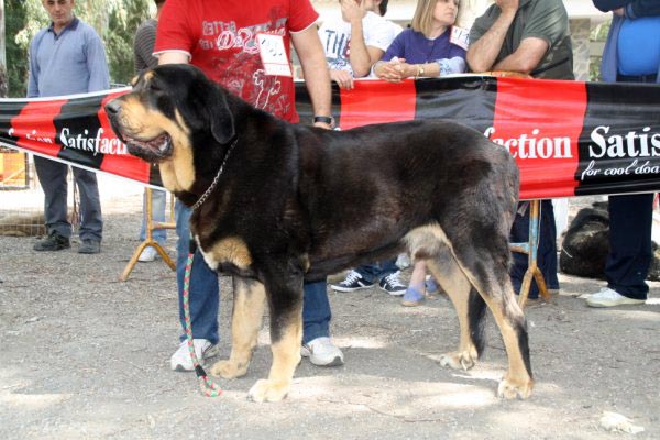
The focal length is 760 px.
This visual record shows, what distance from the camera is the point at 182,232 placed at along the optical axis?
175 inches

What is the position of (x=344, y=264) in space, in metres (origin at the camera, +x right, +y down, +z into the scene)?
(0.08, 0.24, 4.07)

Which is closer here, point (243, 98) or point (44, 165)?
point (243, 98)

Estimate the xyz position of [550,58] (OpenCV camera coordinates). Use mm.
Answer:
(1668, -1219, 5766)

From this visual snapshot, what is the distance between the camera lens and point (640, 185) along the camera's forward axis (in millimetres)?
5543

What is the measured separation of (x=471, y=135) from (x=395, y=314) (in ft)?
6.95

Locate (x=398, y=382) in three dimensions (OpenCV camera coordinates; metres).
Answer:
(0.38, 0.89, 4.16)

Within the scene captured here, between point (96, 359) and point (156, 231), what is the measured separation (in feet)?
13.4

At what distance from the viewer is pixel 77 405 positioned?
3.74 m

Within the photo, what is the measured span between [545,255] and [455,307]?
6.47ft

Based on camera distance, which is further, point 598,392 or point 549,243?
point 549,243

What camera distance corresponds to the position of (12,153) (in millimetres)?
10898

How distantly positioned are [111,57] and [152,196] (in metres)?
24.8

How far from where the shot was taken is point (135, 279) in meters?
6.84

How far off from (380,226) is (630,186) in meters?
2.50

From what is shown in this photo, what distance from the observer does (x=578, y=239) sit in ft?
22.9

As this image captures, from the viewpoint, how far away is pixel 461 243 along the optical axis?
388 centimetres

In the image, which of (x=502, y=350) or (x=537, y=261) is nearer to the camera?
(x=502, y=350)

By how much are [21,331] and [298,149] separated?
8.20 feet

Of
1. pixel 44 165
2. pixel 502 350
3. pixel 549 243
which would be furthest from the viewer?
pixel 44 165

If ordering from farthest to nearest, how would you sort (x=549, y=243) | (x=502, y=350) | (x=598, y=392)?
(x=549, y=243) > (x=502, y=350) > (x=598, y=392)

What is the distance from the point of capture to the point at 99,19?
2492cm

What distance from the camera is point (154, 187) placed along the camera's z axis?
647 cm
